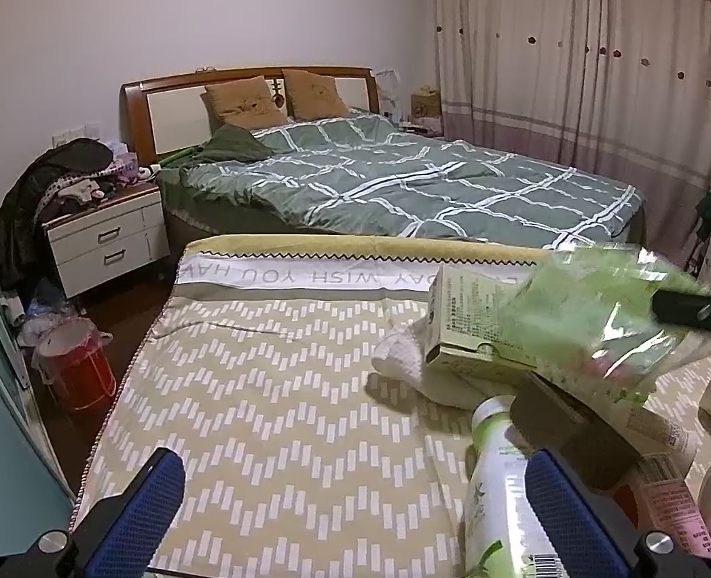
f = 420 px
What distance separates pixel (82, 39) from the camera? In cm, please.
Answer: The depth is 152.4 centimeters.
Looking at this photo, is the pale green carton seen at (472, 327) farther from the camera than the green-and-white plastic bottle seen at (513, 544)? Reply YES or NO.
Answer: YES
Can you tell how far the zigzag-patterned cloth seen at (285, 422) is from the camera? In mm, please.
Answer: It's 265 millimeters away.
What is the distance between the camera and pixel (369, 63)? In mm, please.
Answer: Its depth is about 2975 millimeters.
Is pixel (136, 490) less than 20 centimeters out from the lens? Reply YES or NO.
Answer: YES
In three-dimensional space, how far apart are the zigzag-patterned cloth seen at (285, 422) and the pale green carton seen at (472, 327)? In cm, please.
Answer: Approximately 14.3 centimeters.
